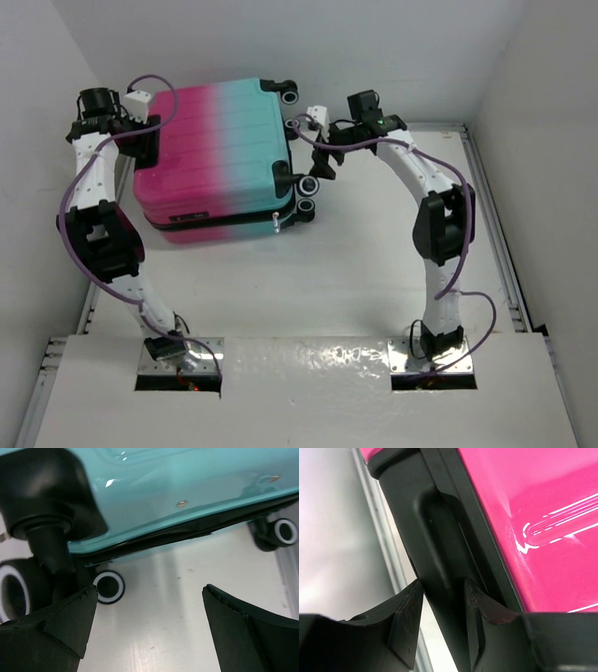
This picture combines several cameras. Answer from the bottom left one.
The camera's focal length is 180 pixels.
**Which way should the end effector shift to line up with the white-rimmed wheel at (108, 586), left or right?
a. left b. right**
a.

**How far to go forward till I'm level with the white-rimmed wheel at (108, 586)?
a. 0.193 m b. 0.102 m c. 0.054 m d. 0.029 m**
b.

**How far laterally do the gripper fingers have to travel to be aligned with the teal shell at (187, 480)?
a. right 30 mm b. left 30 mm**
a.

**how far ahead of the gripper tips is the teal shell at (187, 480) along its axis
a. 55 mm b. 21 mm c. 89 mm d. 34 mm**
a.

